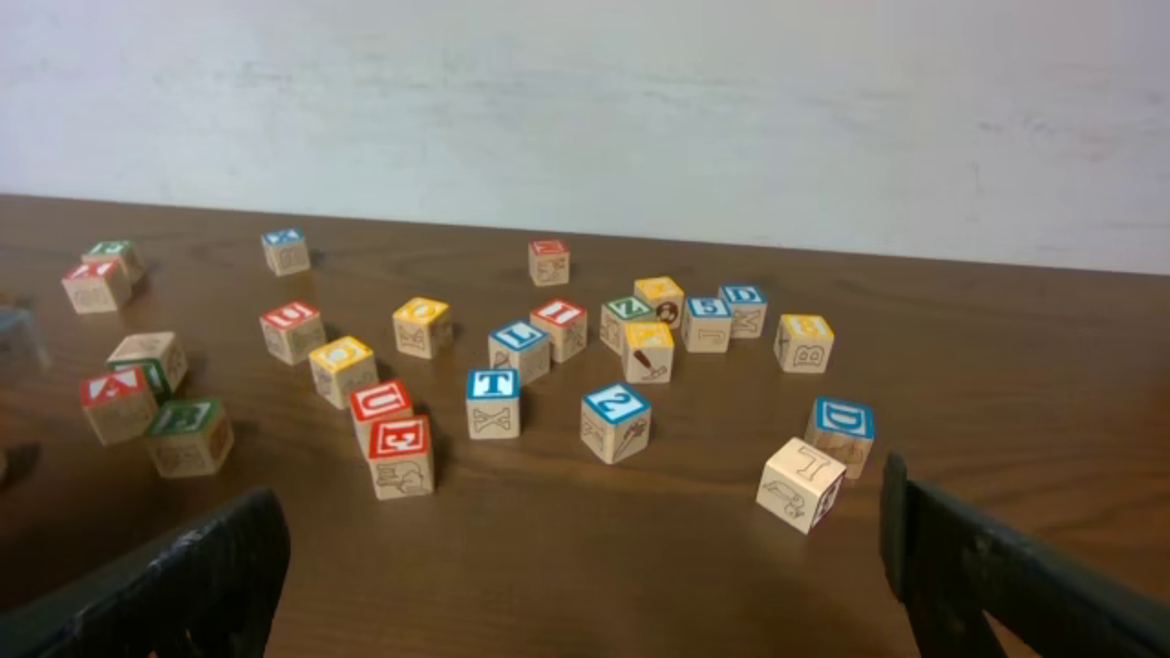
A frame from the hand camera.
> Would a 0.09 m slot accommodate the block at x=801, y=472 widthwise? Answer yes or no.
Yes.
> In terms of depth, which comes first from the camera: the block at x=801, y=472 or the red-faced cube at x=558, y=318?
The block.
